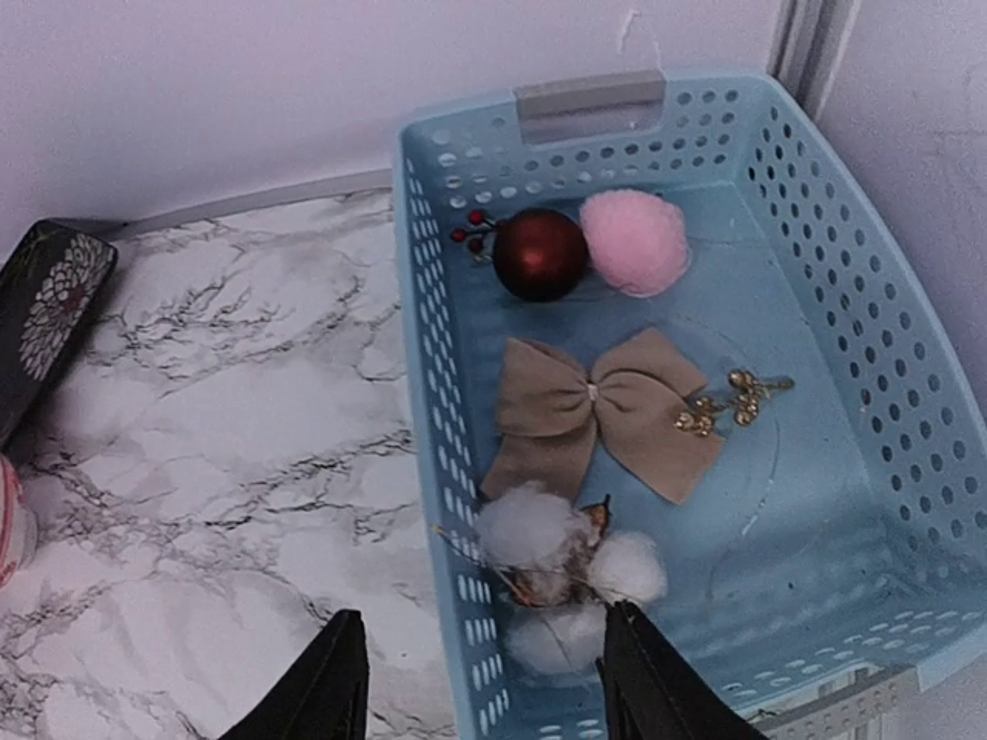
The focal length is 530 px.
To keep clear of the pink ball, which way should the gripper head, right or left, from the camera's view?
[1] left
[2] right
1
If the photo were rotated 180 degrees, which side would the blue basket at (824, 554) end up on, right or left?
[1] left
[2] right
1
